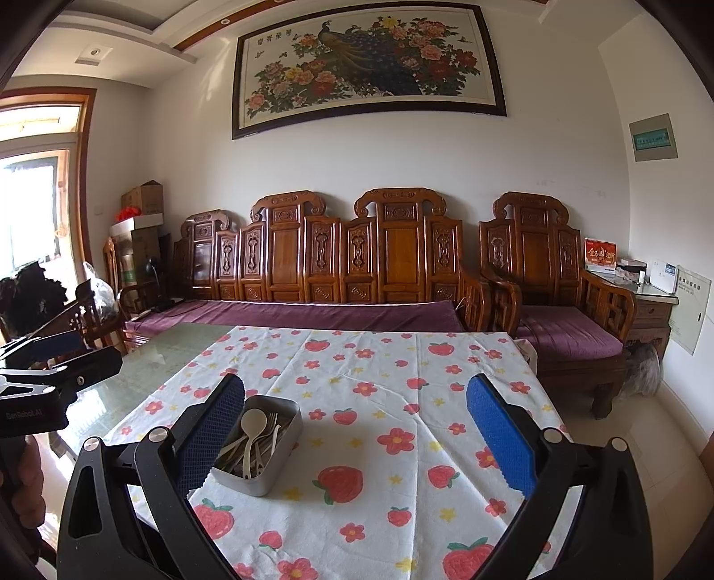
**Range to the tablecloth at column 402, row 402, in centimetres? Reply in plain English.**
The camera depth at the tablecloth at column 402, row 402 is 57.6 cm.

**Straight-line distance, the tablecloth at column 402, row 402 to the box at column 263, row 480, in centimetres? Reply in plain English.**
The estimated distance from the box at column 263, row 480 to the tablecloth at column 402, row 402 is 34.3 cm.

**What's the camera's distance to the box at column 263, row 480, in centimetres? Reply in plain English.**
Measured from the camera, the box at column 263, row 480 is 34.1 cm away.

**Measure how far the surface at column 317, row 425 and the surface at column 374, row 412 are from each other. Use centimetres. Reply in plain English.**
The Euclidean distance from the surface at column 317, row 425 to the surface at column 374, row 412 measures 12.2 cm.

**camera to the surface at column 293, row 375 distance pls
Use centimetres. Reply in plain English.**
The surface at column 293, row 375 is at a depth of 69.8 cm.

